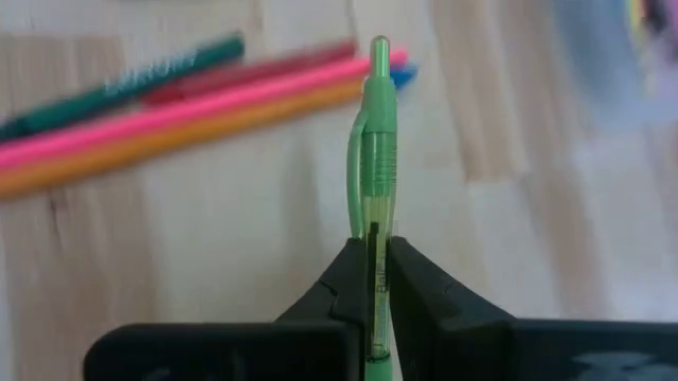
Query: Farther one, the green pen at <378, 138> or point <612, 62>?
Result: Point <612, 62>
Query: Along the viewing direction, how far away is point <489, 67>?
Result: 7.2 in
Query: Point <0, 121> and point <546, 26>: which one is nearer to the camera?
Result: Point <0, 121>
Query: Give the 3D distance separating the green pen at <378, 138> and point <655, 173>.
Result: 8.8 in
